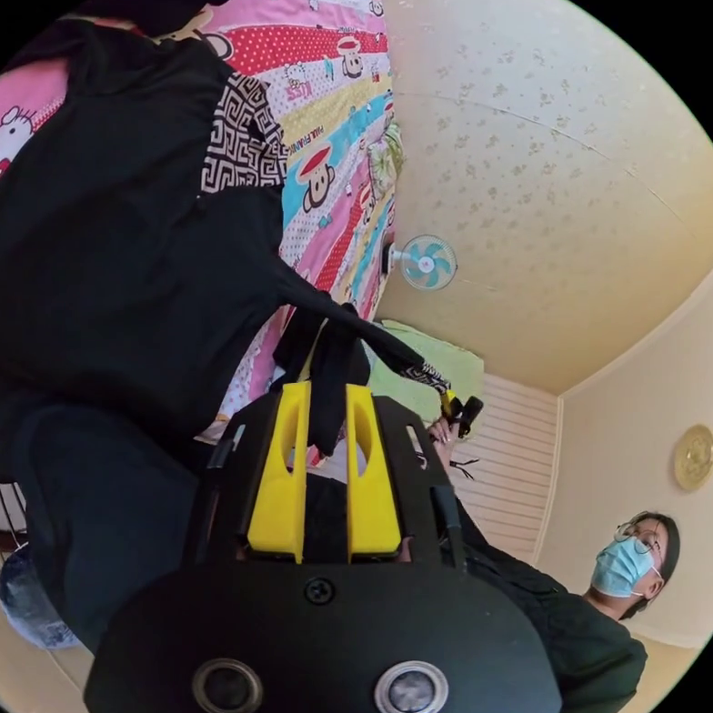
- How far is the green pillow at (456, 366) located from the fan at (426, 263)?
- 1.16 m.
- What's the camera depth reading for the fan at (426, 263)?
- 1.45 m.
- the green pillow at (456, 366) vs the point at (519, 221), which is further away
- The green pillow at (456, 366).
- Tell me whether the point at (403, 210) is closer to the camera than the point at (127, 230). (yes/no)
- No.
